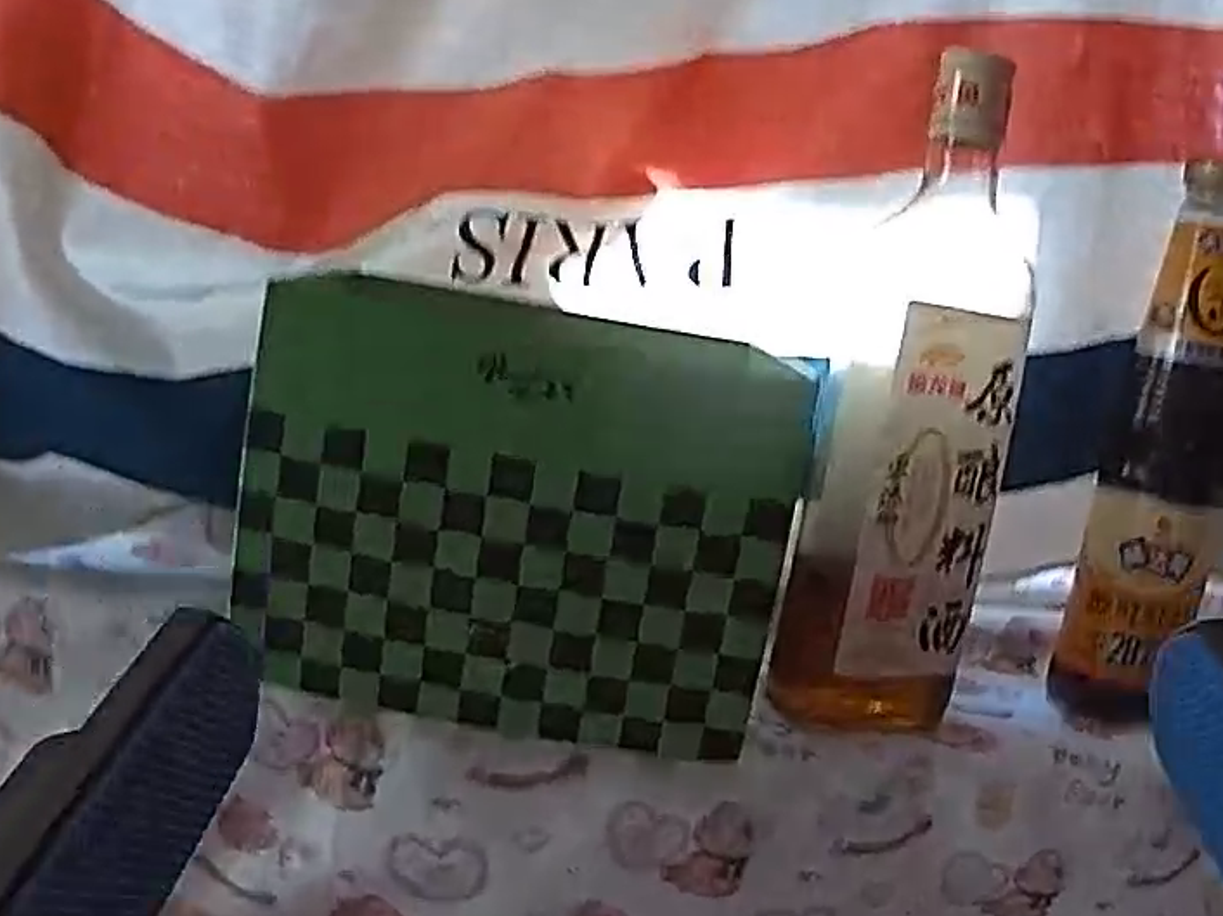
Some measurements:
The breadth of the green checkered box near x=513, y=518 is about 17.4 centimetres.
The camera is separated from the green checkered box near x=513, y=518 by 32.0 centimetres.
